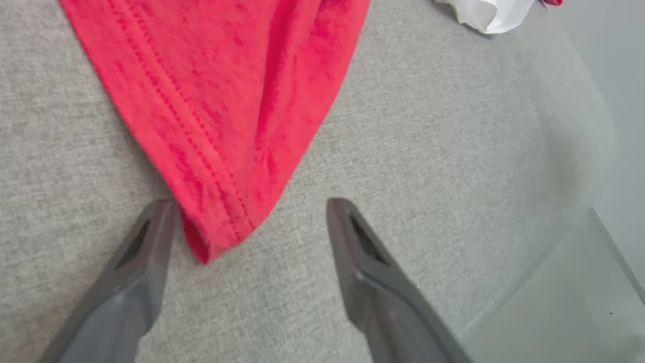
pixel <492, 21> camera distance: 28.5 cm
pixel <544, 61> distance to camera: 37.6 cm
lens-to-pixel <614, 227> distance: 126.6 cm
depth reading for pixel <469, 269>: 19.7 cm
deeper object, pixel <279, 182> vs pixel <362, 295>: pixel <279, 182>
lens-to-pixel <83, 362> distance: 6.0 cm
